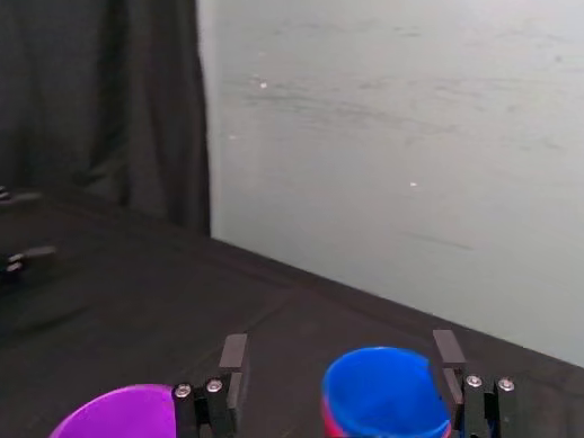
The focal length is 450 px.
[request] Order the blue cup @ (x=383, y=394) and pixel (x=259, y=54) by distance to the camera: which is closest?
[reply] blue cup @ (x=383, y=394)
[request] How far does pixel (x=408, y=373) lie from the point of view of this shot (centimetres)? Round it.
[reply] 25
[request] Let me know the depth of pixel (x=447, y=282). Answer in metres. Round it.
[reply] 0.74
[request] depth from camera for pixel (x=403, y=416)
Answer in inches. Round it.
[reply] 10
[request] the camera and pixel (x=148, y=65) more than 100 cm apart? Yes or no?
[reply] no
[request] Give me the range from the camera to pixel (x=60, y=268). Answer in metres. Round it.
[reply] 0.53
